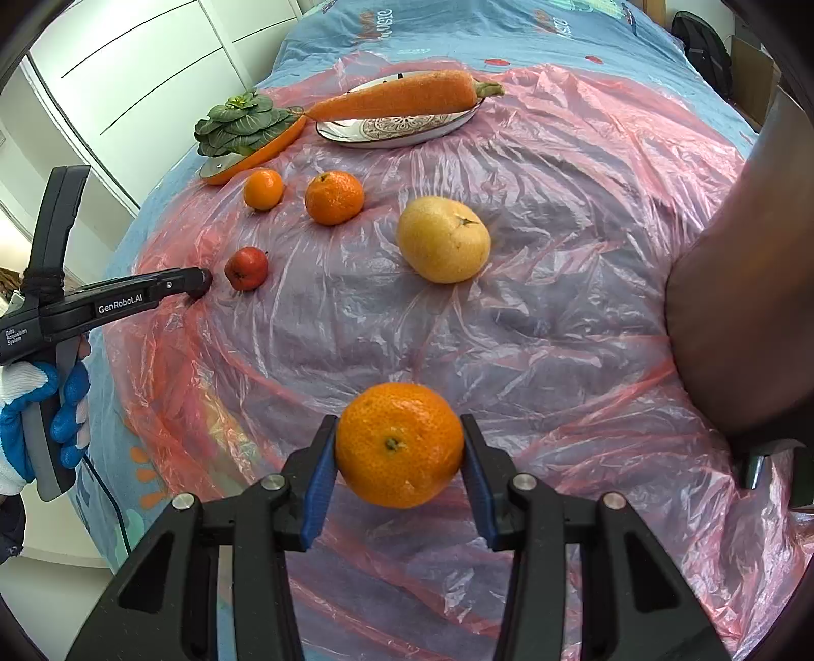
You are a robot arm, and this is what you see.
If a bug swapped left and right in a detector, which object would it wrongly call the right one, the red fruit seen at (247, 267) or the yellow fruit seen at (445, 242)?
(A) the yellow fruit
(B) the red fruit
B
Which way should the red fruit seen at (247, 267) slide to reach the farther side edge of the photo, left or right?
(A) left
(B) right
B
